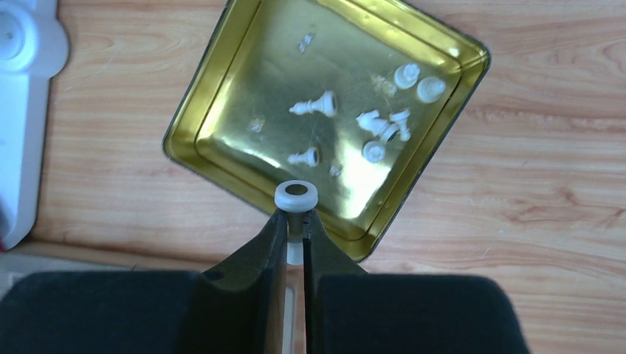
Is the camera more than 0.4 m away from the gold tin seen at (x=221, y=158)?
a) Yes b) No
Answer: b) No
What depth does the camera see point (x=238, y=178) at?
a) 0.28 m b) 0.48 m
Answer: a) 0.28 m
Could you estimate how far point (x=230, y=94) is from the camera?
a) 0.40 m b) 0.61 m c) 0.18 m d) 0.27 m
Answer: d) 0.27 m
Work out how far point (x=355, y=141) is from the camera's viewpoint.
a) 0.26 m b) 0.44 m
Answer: a) 0.26 m
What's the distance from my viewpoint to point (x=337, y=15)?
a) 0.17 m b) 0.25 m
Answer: b) 0.25 m
